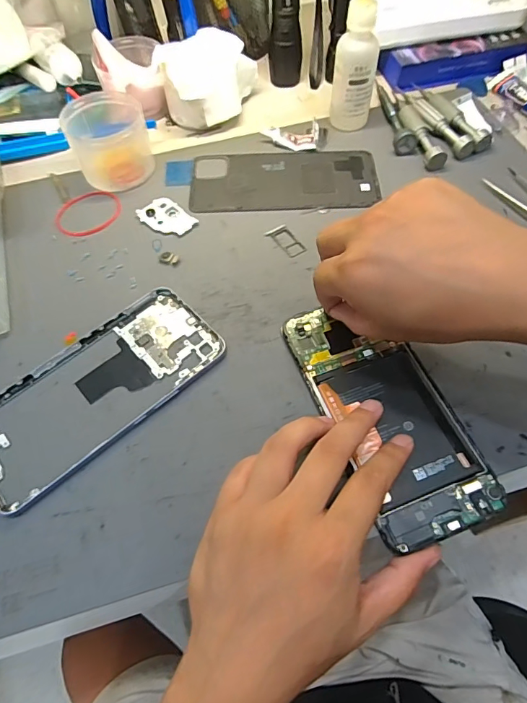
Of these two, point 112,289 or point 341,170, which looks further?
point 341,170

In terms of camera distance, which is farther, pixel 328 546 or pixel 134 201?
pixel 134 201

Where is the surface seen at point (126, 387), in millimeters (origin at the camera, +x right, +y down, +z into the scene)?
(-88, 23, 276)

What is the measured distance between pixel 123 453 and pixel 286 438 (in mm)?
101

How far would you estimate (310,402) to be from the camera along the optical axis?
0.875ft

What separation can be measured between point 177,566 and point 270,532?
0.206 ft

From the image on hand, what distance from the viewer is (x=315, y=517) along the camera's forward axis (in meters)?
0.194

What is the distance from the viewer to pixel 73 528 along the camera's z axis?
0.231 meters

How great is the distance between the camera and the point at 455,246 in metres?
0.200

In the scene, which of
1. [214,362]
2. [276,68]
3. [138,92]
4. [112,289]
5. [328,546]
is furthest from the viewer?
[276,68]

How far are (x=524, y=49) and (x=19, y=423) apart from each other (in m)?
0.572

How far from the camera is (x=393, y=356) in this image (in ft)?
0.896

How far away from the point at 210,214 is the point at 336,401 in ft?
0.628

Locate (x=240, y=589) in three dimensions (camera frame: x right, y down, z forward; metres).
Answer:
(-0.011, 0.109, 0.191)

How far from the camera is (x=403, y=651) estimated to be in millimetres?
419

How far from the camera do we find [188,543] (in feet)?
0.743

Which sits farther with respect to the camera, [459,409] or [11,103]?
[11,103]

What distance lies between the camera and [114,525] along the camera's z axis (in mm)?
232

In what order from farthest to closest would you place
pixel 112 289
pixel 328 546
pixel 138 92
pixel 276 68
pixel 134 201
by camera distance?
pixel 276 68 > pixel 138 92 > pixel 134 201 > pixel 112 289 > pixel 328 546

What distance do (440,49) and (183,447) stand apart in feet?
1.501

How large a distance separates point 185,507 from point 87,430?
79 mm

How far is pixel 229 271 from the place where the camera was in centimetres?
32.6

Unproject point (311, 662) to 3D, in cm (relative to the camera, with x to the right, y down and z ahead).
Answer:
(2.1, 13.7, 18.2)
